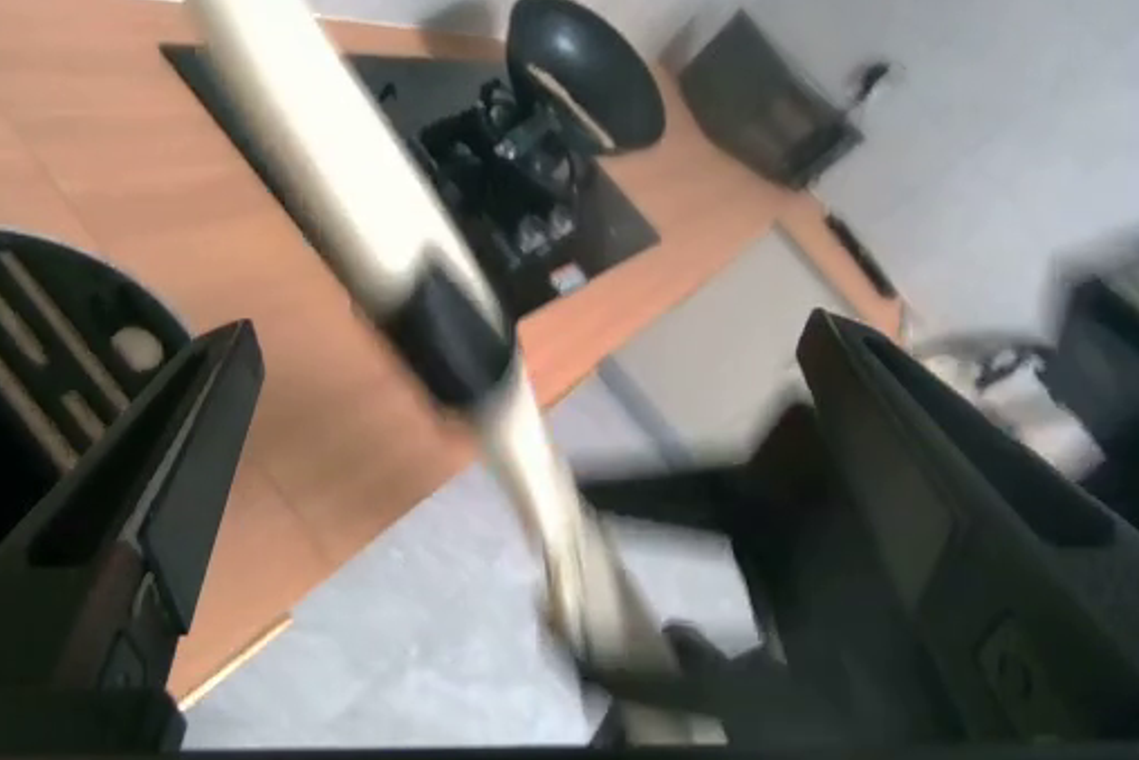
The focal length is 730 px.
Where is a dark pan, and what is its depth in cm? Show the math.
Pixel: (584, 72)
Endpoints: (509, 24), (664, 127)
Span in pixels = √((664 - 509)² + (127 - 24)²) = 186 px
Actual span ≈ 26.7 cm
Distance from the camera = focal length · actual span / span in pixels = 730 · 26.7 / 186 = 104.8 cm
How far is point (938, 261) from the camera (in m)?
1.766
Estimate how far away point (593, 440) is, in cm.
208.2
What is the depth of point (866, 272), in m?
1.798
